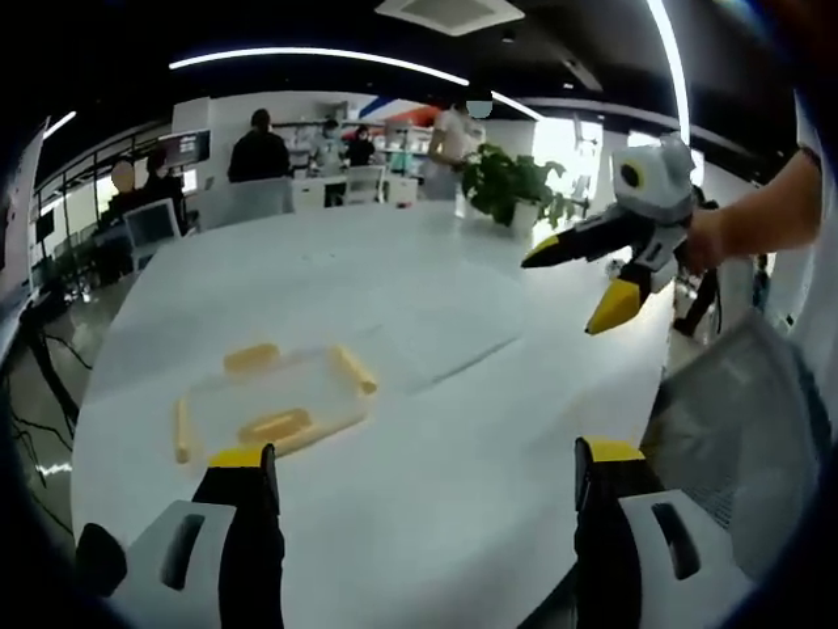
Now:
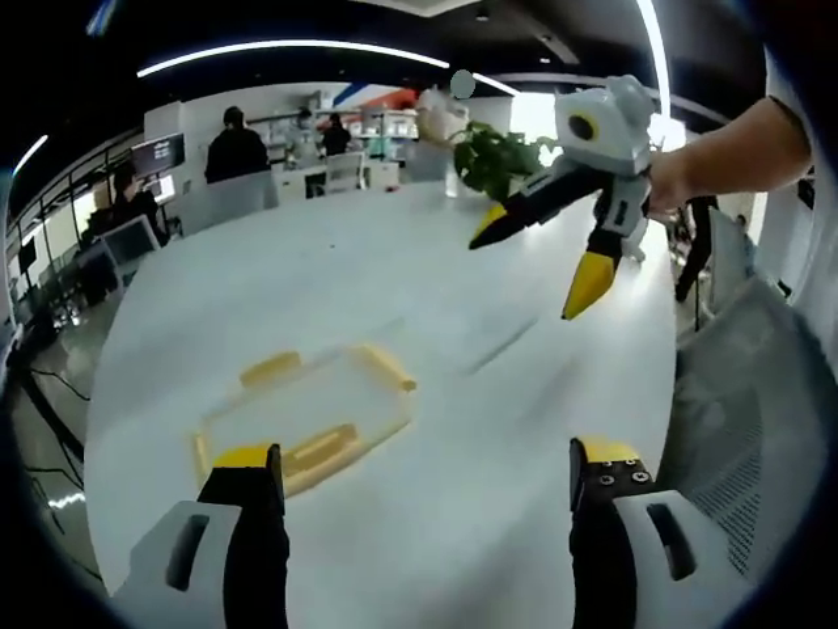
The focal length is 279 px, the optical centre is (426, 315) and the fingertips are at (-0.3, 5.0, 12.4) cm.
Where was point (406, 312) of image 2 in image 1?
[386, 321]
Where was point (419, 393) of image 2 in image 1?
[378, 395]
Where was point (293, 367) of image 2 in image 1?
[271, 360]
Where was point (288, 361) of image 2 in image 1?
[268, 353]
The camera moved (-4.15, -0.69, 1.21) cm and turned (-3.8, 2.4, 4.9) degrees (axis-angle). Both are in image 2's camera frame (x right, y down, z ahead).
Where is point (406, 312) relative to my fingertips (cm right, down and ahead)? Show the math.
Same point in image 1: (386, 321)
Lens distortion: small
Corrected for the turn = (386, 321) rotated by (3.8, -2.4, -4.9) degrees = (374, 306)
Parallax in x = 374 − 406 = -32 px
Pixels from centre = 374 − 426 = -52 px
Depth = (focal length × move right − pixels from centre × move ahead) / parallax = (279 × (-4.15) − (-52) × 1.21) / (-32) = (-1157.85 − (-62.92)) / (-32) = -1094.93 / (-32) = 34.2 cm
Right of the camera = (x − centre x) × depth / focal length = (406 − 426) × 34.2 / 279 = -2.5 cm
Down from the camera = (y − centre y) × depth / focal length = (312 − 315) × 34.2 / 279 = -0.4 cm
Offset = (right, down, depth) − fingertips = (-2.5, -0.4, 34.2) − (-0.3, 5.0, 12.4) = (-2.2, -5.4, 21.8) cm
Between the fingers? no
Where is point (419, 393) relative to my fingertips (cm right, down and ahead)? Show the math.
Same point in image 1: (378, 395)
Lens distortion: small
Corrected for the turn = (378, 395) rotated by (3.8, -2.4, -4.9) degrees = (373, 380)
Parallax in x = 373 − 419 = -46 px
Pixels from centre = 373 − 426 = -53 px
Depth = (focal length × move right − pixels from centre × move ahead) / parallax = (279 × (-4.15) − (-53) × 1.21) / (-46) = (-1157.85 − (-64.13)) / (-46) = -1093.72 / (-46) = 23.8 cm
Right of the camera ≈ -0.6 cm
Down from the camera ≈ 6.9 cm
Offset = (right, down, depth) − fingertips = (-0.6, 6.9, 23.8) − (-0.3, 5.0, 12.4) = (-0.3, 1.9, 11.4) cm
Between the fingers? no
